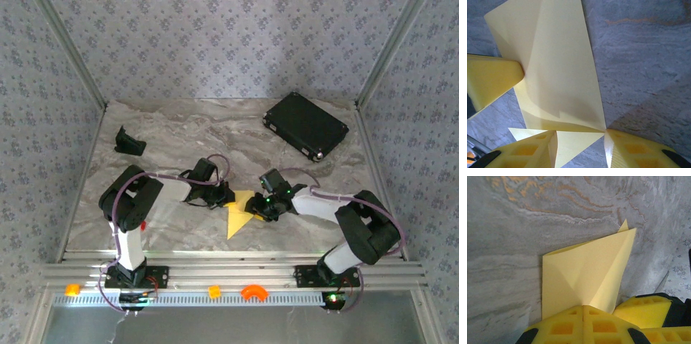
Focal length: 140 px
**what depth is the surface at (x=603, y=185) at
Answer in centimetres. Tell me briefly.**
Estimated at 7.1 centimeters.

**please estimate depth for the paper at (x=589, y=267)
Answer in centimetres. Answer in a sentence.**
That's 8.6 centimeters.

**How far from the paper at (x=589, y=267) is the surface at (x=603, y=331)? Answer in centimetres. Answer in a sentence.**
I'd say 3.5 centimeters.

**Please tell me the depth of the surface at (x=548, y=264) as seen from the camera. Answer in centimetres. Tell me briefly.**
About 6.0 centimeters.

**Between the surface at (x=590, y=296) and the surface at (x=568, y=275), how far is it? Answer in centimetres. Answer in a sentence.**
I'd say 3.3 centimeters.

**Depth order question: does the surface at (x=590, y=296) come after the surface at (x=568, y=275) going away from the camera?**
Yes.

